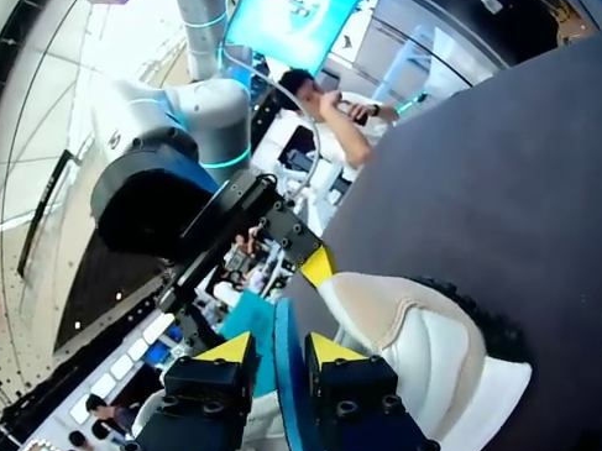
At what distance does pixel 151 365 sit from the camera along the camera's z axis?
472.1cm

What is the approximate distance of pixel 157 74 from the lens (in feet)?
13.693

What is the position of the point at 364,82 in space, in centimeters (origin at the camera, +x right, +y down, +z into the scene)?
(115.4, -253.6, 405.5)

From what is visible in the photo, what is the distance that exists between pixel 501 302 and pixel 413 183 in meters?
0.301

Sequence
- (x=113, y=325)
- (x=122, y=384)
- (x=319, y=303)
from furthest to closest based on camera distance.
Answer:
(x=113, y=325)
(x=122, y=384)
(x=319, y=303)

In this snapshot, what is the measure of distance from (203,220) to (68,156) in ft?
21.638

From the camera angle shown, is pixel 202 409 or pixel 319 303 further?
pixel 319 303

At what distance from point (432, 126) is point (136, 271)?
7.782 m

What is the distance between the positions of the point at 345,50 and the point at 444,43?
2.418 m

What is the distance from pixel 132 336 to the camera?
5147 mm

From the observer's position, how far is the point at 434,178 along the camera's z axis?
13.29 inches

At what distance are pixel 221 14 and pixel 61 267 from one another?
253.78 inches

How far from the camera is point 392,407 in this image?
61 mm

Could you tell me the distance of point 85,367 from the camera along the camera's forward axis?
4.053 metres

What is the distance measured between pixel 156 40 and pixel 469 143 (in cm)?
565.2

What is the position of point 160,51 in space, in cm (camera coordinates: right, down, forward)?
(-274.3, -357.8, 384.5)

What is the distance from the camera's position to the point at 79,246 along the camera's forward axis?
4.379 metres

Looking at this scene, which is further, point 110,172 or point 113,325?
point 113,325

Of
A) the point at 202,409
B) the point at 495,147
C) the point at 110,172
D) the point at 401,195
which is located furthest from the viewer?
the point at 401,195

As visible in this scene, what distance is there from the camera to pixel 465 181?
0.255 meters

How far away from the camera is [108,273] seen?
17.516 ft

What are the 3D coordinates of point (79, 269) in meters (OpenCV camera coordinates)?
(-5.139, 1.003, 4.429)

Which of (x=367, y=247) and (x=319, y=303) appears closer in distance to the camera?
(x=367, y=247)
